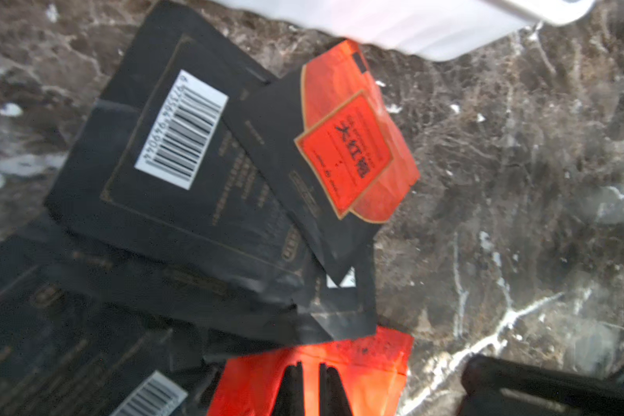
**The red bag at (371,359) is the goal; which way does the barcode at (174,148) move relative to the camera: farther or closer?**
farther

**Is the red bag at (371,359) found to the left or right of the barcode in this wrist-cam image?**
right

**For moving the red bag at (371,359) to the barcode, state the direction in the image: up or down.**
up

